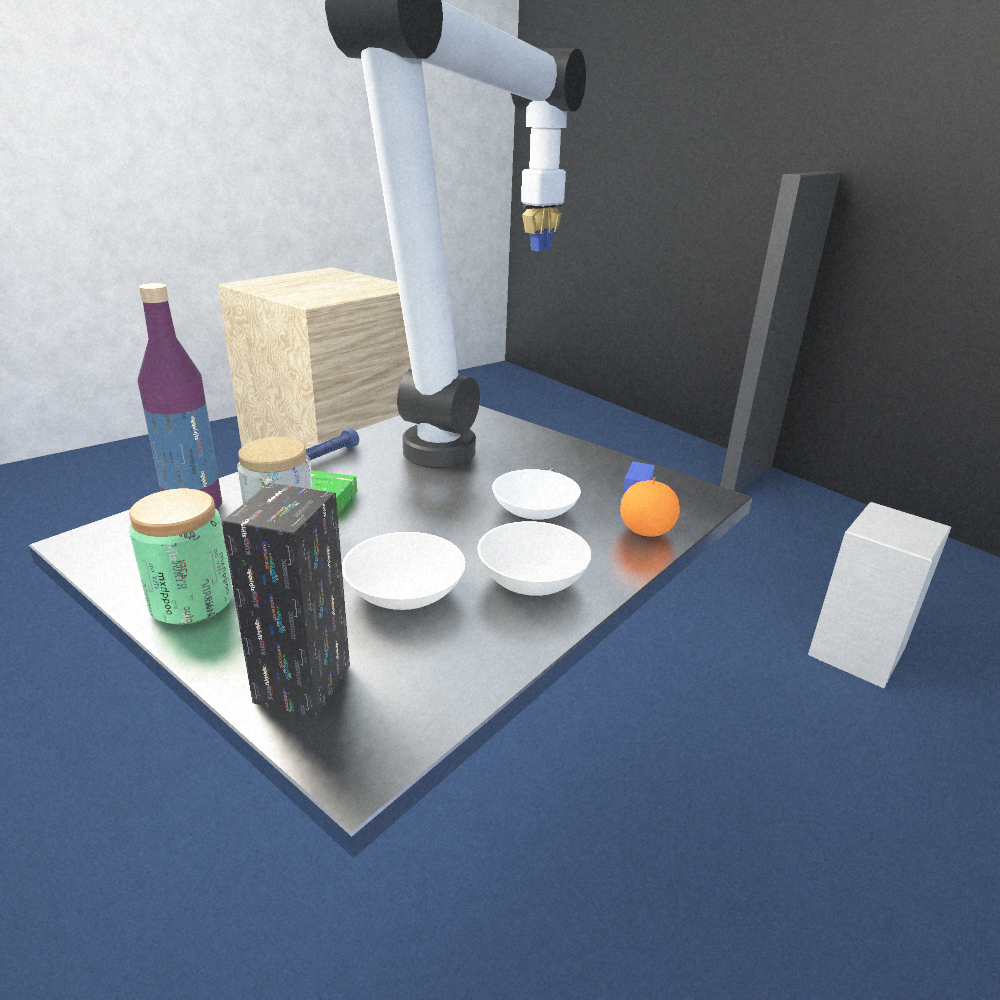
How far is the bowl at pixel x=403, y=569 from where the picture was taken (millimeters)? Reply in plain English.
871 millimetres, roughly.
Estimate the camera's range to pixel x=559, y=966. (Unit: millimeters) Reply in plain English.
1278 millimetres, roughly.
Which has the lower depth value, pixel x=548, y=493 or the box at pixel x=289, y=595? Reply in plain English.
The box at pixel x=289, y=595.
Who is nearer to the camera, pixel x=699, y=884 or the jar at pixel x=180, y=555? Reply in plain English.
The jar at pixel x=180, y=555 is in front.
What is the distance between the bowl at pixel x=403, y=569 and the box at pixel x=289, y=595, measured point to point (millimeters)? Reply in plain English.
The distance is about 280 millimetres.
